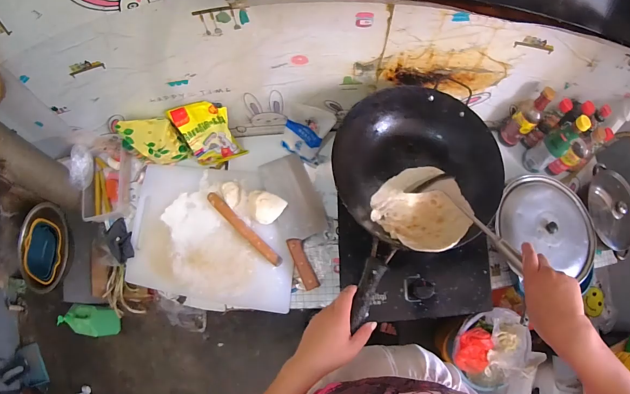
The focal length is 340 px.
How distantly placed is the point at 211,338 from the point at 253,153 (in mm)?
917

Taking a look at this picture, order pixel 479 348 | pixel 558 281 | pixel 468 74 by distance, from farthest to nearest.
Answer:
pixel 479 348, pixel 468 74, pixel 558 281

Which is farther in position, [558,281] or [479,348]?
[479,348]

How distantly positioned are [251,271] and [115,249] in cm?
37.5

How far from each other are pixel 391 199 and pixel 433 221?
0.298 feet

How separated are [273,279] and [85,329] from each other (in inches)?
41.05

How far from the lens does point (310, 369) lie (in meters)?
0.377

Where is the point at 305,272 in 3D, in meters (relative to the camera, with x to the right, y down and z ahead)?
(-0.022, 0.161, 0.703)

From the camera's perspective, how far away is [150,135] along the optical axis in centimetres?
70.2

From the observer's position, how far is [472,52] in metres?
0.547

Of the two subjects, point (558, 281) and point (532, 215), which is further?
point (532, 215)

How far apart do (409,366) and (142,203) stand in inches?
29.16

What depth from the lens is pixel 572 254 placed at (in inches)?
23.13

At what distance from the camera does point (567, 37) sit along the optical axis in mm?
453

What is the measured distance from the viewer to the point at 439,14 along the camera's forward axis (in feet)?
1.521

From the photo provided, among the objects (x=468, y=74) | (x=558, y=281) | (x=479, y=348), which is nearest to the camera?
(x=558, y=281)

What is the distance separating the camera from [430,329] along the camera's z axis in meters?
1.255

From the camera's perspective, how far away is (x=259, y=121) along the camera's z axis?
794 millimetres

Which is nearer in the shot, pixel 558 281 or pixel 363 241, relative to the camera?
pixel 558 281

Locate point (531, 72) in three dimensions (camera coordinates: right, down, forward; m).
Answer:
(0.468, -0.283, 0.585)

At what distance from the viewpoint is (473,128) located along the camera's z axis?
23.28 inches

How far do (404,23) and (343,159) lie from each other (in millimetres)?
258

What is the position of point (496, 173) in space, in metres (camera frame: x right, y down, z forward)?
(0.337, -0.046, 0.556)
